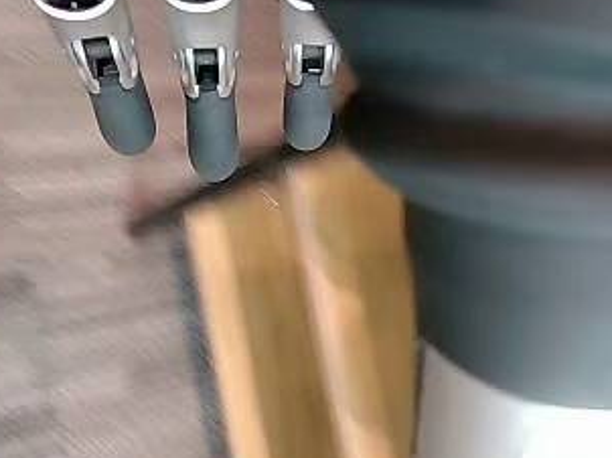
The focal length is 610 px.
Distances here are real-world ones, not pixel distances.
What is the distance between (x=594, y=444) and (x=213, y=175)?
135 mm

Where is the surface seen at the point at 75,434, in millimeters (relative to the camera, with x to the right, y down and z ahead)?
(-209, 188, 539)

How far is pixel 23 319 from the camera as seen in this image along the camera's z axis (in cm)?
52.8

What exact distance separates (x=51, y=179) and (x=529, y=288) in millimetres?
568

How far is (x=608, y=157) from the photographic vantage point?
0.167 feet

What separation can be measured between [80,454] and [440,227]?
1.851ft

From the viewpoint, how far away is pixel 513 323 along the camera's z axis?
0.194 feet

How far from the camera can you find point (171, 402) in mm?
594

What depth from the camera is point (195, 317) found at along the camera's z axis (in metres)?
0.624

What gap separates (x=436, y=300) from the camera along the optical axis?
0.065m

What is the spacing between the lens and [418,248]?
6.5 centimetres

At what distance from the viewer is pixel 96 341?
56.2 cm

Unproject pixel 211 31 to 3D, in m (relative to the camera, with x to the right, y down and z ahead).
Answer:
(-0.020, -0.043, 0.133)

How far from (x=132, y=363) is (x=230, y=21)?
50.2cm

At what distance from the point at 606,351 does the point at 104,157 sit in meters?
0.586

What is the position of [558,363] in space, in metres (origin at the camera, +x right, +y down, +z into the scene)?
(0.023, 0.012, 0.058)

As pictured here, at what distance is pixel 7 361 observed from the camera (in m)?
0.515
